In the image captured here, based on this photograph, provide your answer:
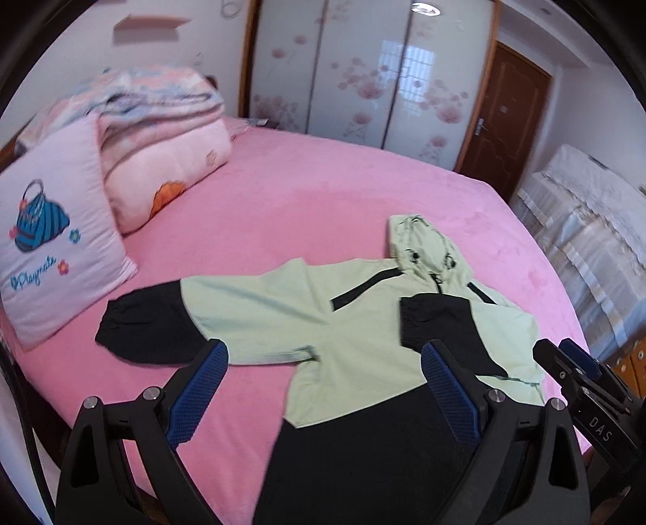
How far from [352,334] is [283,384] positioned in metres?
0.144

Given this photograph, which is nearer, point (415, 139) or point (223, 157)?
point (223, 157)

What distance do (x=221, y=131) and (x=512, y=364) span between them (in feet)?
3.840

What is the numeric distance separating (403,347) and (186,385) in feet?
1.286

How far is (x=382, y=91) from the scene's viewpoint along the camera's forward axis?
5.241 feet

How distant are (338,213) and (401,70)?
1.727 meters

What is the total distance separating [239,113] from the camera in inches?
75.01

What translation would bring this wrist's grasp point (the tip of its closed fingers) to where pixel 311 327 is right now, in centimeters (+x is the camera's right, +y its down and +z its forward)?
(-1.7, 5.6, 27.7)

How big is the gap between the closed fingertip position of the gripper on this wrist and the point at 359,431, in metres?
0.251

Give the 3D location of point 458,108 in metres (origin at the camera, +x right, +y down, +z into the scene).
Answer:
(1.146, -1.382, 1.499)

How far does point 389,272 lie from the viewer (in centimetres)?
54.0

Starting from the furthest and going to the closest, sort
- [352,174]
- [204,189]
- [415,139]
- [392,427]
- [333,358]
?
[415,139] > [352,174] > [204,189] > [333,358] > [392,427]

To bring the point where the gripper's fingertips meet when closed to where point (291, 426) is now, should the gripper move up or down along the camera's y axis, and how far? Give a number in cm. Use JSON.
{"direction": "down", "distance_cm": 17.1}

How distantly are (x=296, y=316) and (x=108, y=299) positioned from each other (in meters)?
0.410

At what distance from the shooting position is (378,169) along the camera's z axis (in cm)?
110.2

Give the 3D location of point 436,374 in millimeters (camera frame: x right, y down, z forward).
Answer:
(48, 42, 89)

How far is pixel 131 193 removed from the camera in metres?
0.471

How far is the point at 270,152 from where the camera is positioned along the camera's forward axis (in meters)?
1.096

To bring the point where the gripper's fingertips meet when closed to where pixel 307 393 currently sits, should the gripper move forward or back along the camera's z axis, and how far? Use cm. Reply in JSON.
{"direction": "forward", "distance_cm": 19.5}

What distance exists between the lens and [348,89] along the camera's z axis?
1.650m

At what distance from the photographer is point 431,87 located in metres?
1.454

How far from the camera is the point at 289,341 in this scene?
377 millimetres

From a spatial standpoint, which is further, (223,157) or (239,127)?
(239,127)

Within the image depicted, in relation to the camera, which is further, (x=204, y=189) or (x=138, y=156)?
(x=204, y=189)

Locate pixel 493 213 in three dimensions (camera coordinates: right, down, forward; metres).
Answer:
(0.829, -0.289, 0.965)

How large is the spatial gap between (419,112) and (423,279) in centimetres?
184.5

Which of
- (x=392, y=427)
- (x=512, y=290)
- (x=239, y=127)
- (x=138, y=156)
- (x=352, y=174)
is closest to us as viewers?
(x=392, y=427)
